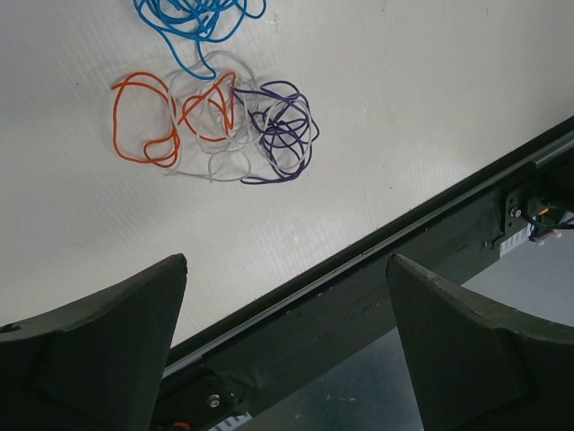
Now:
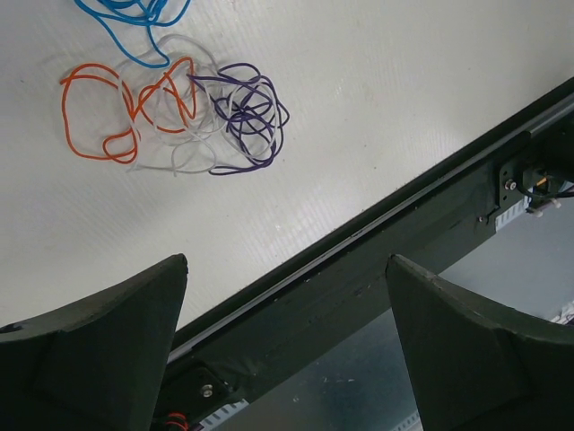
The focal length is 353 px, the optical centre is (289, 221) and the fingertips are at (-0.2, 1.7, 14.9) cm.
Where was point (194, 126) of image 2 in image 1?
[230, 136]
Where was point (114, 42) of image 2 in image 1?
[170, 53]
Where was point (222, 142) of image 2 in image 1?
[254, 153]
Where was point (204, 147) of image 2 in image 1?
[236, 158]
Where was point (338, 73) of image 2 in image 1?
[364, 96]
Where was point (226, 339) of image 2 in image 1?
[236, 349]
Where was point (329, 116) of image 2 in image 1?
[354, 135]
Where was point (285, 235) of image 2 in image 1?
[302, 248]
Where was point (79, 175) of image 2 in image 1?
[118, 176]
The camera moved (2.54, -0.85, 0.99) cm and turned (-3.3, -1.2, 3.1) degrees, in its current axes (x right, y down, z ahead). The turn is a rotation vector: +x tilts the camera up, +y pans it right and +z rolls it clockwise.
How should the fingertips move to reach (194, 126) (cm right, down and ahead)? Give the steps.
Same point in image 1: (230, 136)
Lens distortion: small
Corrected for the turn = (230, 136) rotated by (3.3, 1.2, -3.1) degrees = (232, 118)
Disparity in x = 232 - 194 = 38 px
Pixels from centre = 232 - 289 = -57 px
Depth = (focal length * move right - pixels from centre * move ahead) / disparity = (353 * 2.54 - (-57) * 0.99) / 38 = (896.62 - (-56.43)) / 38 = 953.05 / 38 = 25.1 cm
Right of the camera = (x - centre x) * depth / focal length = (194 - 289) * 25.1 / 353 = -6.8 cm
Down from the camera = (y - centre y) * depth / focal length = (126 - 221) * 25.1 / 353 = -6.8 cm
From the fingertips = (right, down, depth) - fingertips = (-6.8, -6.8, 25.1) - (-0.2, 1.7, 14.9) = (-6.6, -8.5, 10.2) cm
Would closing now pinch that exact spot? no
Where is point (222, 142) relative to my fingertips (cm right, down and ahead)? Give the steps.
Same point in image 1: (254, 153)
Lens distortion: small
Corrected for the turn = (254, 153) rotated by (3.3, 1.2, -3.1) degrees = (257, 134)
Disparity in x = 257 - 222 = 35 px
Pixels from centre = 257 - 289 = -32 px
Depth = (focal length * move right - pixels from centre * move ahead) / disparity = (353 * 2.54 - (-32) * 0.99) / 35 = (896.62 - (-31.68)) / 35 = 928.3 / 35 = 26.5 cm
Right of the camera = (x - centre x) * depth / focal length = (222 - 289) * 26.5 / 353 = -5.0 cm
Down from the camera = (y - centre y) * depth / focal length = (142 - 221) * 26.5 / 353 = -5.9 cm
From the fingertips = (right, down, depth) - fingertips = (-5.0, -5.9, 26.5) - (-0.2, 1.7, 14.9) = (-4.8, -7.6, 11.6) cm
Would closing now pinch that exact spot? no
